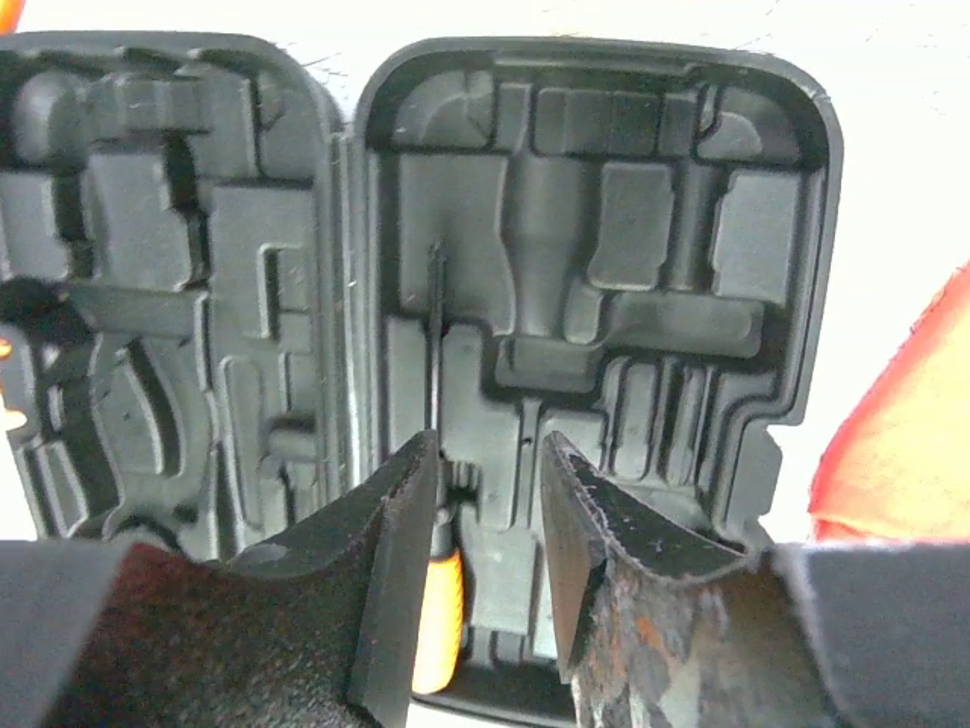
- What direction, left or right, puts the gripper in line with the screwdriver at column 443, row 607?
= left
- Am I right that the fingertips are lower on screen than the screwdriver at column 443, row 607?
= No
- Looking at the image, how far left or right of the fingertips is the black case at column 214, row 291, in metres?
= 0.103 to the left
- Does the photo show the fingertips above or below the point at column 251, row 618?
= Above
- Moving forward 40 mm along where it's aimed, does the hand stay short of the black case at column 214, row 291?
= Yes
